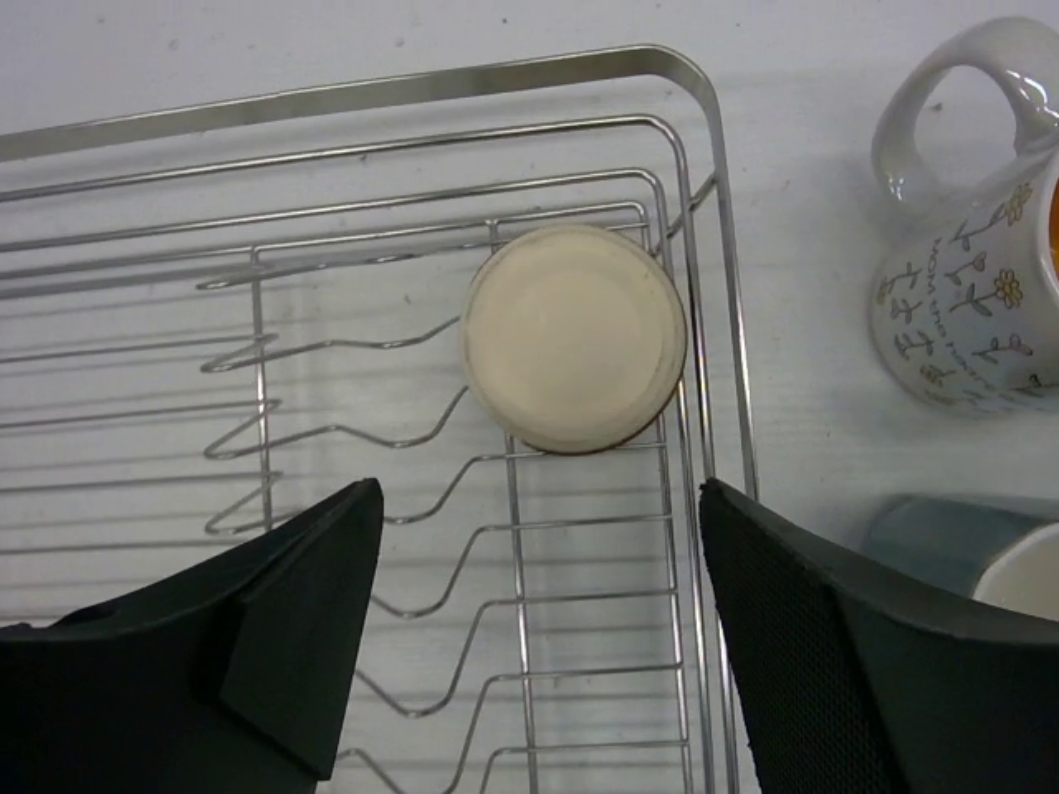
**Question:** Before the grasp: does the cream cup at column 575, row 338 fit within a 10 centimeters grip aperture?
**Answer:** Yes.

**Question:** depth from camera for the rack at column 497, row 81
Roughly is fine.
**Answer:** 20 centimeters.

